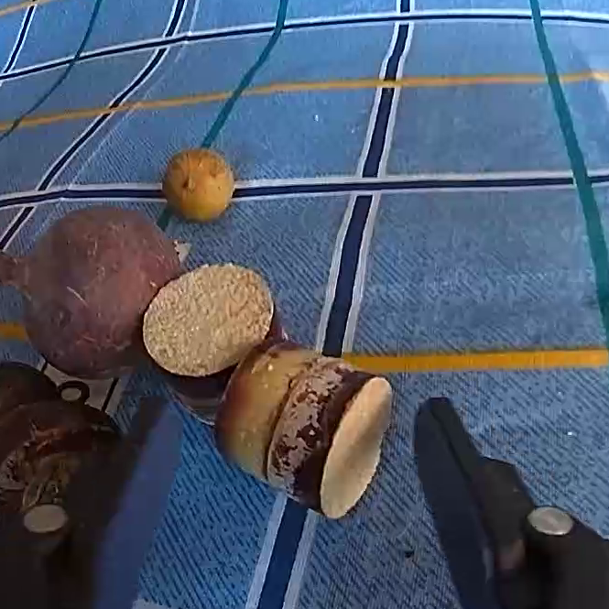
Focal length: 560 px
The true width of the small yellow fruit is 2.7 cm.
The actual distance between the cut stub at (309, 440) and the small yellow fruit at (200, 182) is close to 11.7 cm.
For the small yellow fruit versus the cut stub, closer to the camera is the cut stub.
